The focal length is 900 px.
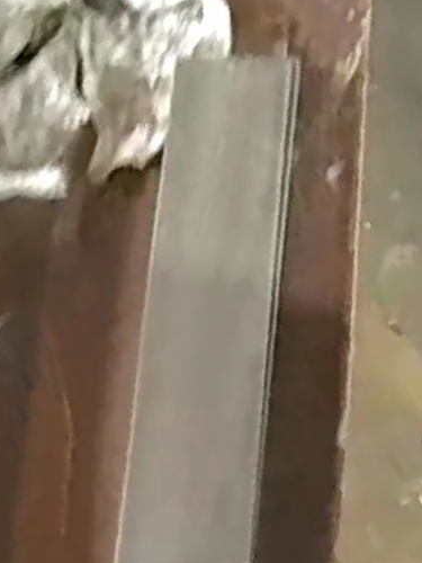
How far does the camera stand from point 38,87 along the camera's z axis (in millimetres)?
477

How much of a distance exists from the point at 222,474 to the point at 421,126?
1.055 metres

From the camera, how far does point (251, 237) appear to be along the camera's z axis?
0.447 m

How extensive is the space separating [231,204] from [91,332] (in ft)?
0.341

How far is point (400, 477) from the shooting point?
123.2 cm

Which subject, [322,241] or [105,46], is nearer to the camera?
[322,241]

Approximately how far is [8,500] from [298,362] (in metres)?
0.170

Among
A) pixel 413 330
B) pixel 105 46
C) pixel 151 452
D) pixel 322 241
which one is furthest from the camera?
pixel 413 330

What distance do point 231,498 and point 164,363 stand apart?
0.234 feet

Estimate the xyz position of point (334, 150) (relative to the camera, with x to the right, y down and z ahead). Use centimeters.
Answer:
(6.9, -7.2, 52.3)

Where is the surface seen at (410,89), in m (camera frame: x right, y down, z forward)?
(0.291, -0.278, 1.379)

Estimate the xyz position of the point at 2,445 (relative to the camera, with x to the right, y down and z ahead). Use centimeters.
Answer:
(-11.2, 8.8, 47.3)

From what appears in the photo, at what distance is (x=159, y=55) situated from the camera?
534 mm

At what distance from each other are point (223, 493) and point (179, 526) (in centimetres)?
2.5

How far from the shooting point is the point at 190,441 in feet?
1.360

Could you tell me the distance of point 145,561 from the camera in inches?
15.54

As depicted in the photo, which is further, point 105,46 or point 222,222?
point 105,46

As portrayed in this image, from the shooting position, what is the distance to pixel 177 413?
0.420 m

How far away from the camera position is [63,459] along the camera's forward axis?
0.469m

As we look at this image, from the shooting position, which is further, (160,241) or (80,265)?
(80,265)

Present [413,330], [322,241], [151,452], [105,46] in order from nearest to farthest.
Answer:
1. [151,452]
2. [322,241]
3. [105,46]
4. [413,330]

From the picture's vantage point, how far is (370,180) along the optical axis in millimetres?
1329

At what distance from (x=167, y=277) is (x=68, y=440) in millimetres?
107
